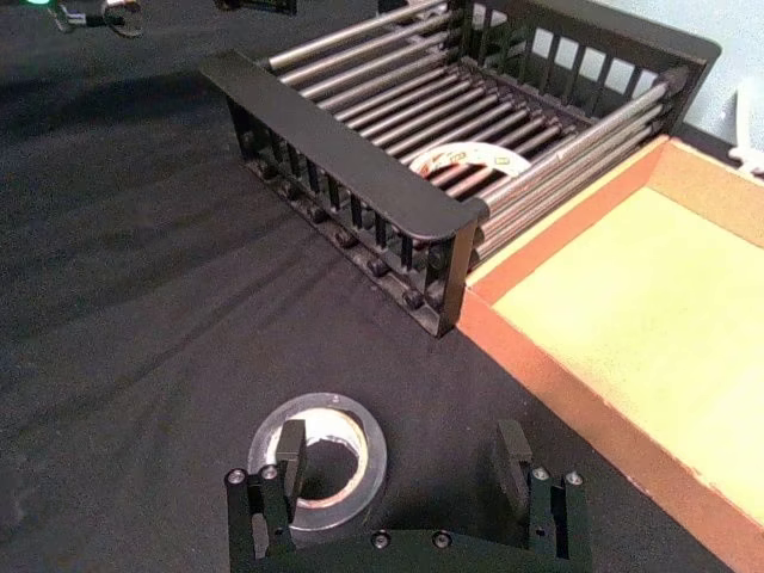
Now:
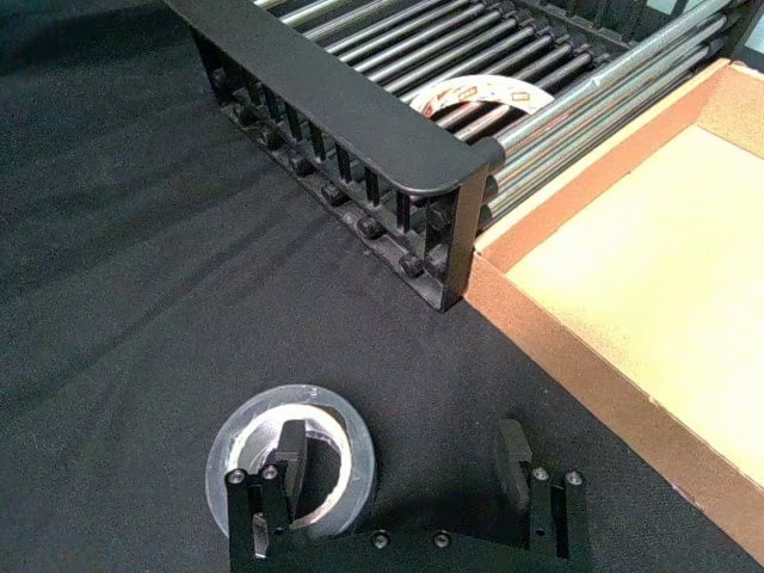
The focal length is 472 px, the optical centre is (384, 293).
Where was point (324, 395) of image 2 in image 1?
[344, 401]
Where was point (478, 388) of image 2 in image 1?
[469, 400]
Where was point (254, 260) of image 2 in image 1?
[278, 293]
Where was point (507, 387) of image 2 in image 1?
[494, 399]
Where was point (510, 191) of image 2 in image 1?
[494, 238]
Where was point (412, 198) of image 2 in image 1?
[414, 243]
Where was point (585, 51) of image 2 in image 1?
[555, 124]
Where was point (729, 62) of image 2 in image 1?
[668, 139]
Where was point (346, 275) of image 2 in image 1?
[357, 306]
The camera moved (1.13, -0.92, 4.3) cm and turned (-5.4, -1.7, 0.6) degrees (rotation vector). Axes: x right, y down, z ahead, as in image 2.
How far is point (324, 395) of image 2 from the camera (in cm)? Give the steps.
Same point in image 1: (344, 401)
Lens distortion: small
Corrected for the turn = (344, 401) rotated by (5.4, 1.7, -0.6) degrees = (360, 355)
Disparity in y = 355 − 395 = -40 px
Pixels from centre = 355 − 293 = 62 px
Depth = (focal length × move down − pixels from centre × move ahead) / disparity = (472 × (-0.92) − 62 × 4.3) / (-40) = (-434.24 − 266.6) / (-40) = -700.84 / (-40) = 17.5 cm
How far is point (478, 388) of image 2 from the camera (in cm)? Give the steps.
Same point in image 1: (469, 400)
Lens distortion: small
Corrected for the turn = (469, 400) rotated by (5.4, 1.7, -0.6) degrees = (483, 354)
Disparity in y = 354 − 388 = -34 px
Pixels from centre = 354 − 293 = 61 px
Depth = (focal length × move down − pixels from centre × move ahead) / disparity = (472 × (-0.92) − 61 × 4.3) / (-34) = (-434.24 − 262.3) / (-34) = -696.54 / (-34) = 20.5 cm
